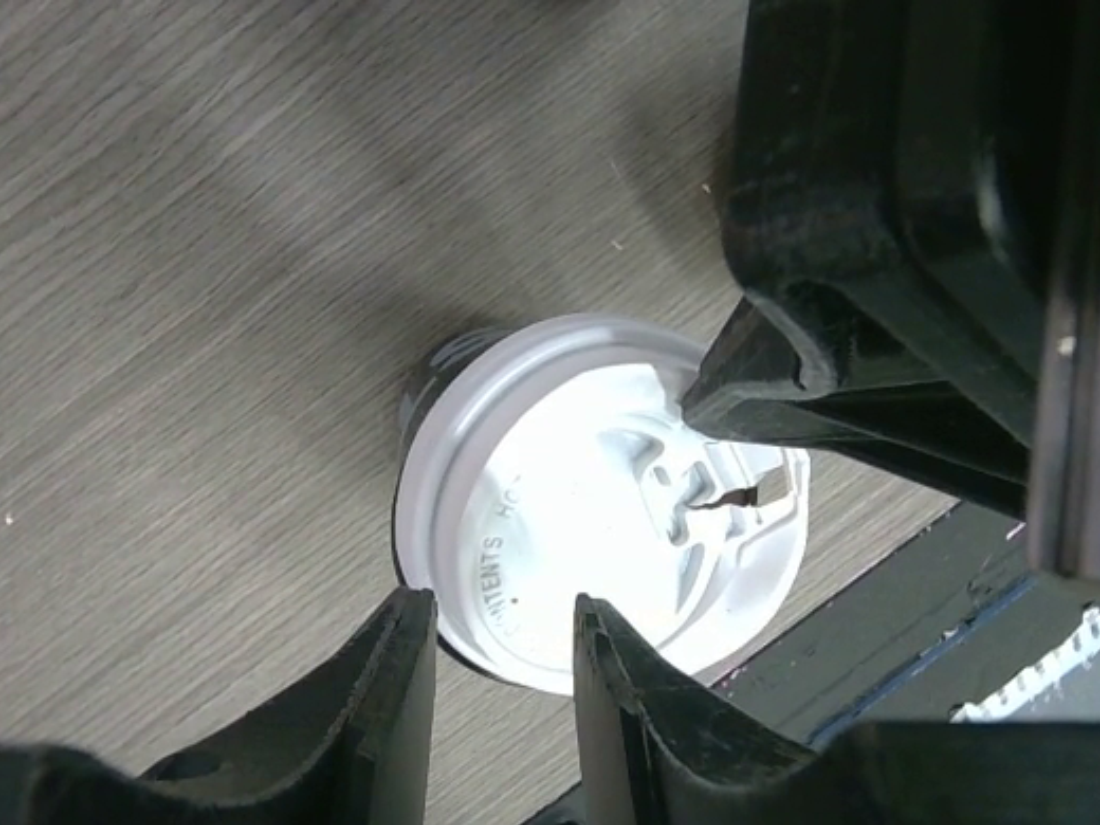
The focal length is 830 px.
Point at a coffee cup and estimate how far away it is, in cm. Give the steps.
Position in the image: (561, 527)
Opposite edges: (394, 504), (807, 504)
Span in pixels = 807 - 394 = 413 px
Actual span ~ 9.1 cm
Distance = focal length * actual span / span in pixels = 830 * 9.1 / 413 = 18.3 cm
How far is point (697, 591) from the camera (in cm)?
18.5
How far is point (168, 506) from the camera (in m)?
0.257
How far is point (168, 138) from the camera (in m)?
0.221
